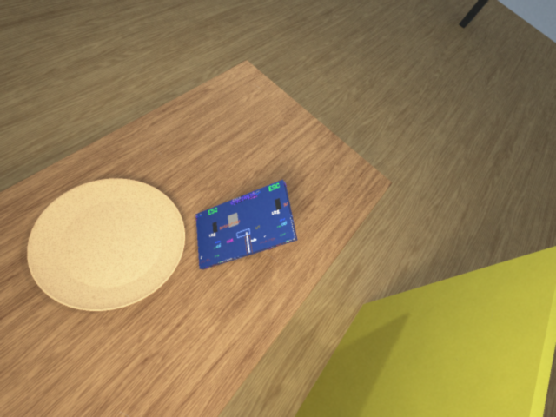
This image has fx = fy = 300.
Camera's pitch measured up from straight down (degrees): 31
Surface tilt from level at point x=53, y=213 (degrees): 25
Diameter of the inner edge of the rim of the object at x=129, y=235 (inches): 9.3
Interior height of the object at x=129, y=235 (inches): 0.6
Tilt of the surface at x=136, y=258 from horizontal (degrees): 0
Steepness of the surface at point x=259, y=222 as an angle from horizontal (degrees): 42
